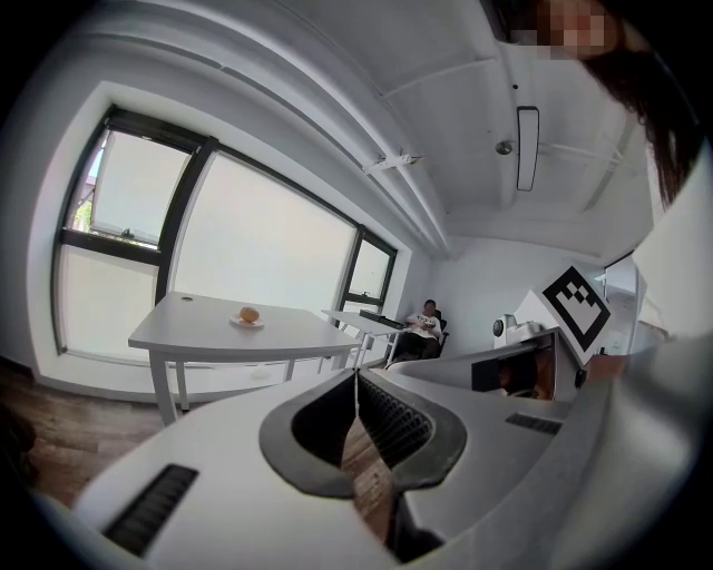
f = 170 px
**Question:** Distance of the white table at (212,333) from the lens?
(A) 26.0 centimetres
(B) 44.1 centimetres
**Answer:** B

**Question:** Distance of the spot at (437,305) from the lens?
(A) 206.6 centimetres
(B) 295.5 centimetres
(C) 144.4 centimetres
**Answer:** B

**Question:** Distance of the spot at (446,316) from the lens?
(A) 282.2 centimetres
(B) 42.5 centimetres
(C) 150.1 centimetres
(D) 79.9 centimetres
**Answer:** A

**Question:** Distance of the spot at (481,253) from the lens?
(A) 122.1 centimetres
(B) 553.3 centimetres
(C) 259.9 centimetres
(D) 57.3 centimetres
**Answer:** C

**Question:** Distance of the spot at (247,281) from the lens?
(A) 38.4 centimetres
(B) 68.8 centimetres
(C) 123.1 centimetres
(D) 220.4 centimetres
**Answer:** C

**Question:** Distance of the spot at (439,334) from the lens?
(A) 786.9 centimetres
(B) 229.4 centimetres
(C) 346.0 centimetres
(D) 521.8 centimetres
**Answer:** B

